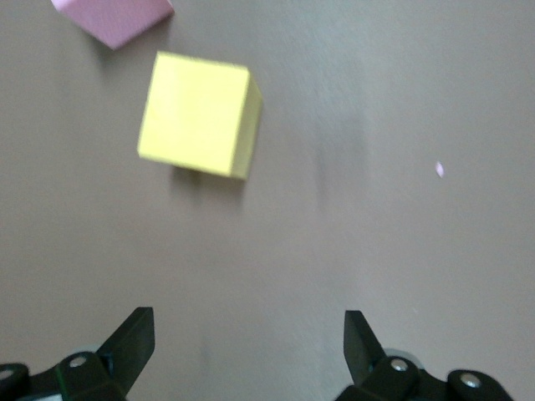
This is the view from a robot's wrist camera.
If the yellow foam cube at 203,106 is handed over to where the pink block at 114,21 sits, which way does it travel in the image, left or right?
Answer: left
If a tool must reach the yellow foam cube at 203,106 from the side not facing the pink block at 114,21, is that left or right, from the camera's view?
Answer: right
